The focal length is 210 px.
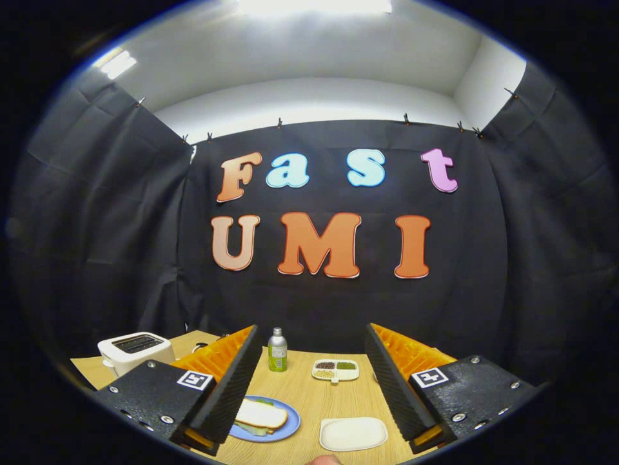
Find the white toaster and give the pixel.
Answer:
(135, 351)

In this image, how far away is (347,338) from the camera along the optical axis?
2.633 ft

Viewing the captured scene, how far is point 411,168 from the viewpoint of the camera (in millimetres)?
947

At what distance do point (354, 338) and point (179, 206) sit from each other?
4.460 ft

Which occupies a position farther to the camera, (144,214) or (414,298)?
(144,214)

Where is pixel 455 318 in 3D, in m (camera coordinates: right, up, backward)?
(0.659, -0.435, -0.711)

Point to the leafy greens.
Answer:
(251, 429)

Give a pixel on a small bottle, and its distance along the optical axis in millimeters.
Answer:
[276,349], 569 millimeters

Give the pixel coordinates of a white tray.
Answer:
(354, 433)

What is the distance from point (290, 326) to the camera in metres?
0.878

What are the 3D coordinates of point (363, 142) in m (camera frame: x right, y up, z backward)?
(0.294, 0.574, -1.049)

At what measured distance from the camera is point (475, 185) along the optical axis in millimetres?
852

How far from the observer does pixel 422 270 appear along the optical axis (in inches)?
31.82

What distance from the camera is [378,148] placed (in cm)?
101.8

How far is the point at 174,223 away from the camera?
1.154 m

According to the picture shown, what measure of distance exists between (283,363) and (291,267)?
489 millimetres

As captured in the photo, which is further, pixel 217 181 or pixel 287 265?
pixel 217 181

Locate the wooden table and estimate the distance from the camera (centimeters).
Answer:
[309,400], 38.9 centimeters

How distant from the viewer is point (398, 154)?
3.222ft

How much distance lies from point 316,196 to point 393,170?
41.7cm

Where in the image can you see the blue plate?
[290,428]

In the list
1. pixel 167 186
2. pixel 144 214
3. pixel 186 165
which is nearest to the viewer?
pixel 144 214

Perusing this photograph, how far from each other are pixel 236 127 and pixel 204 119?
1.943ft
